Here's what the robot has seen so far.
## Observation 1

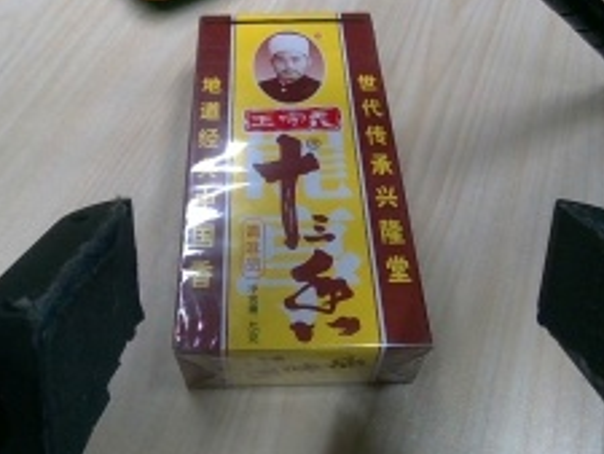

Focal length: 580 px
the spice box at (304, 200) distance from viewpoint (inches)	6.0
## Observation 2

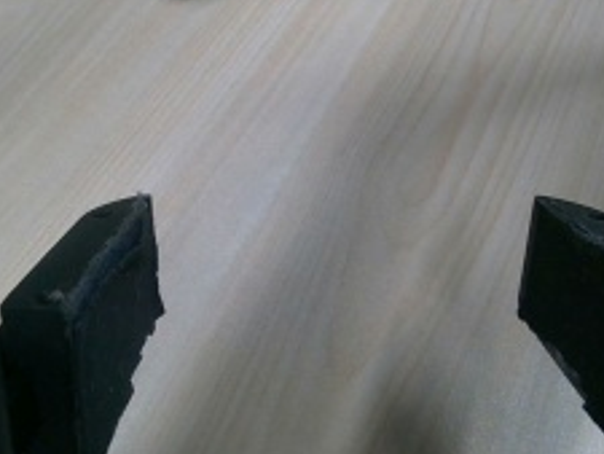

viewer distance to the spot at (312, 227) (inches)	6.2
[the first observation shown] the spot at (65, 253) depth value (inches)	3.0
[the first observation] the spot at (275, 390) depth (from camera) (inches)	5.9
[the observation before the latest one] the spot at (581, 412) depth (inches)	5.9
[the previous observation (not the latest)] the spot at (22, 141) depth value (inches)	7.5
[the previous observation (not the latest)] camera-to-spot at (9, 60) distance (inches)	8.4
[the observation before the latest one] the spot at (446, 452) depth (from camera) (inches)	5.7
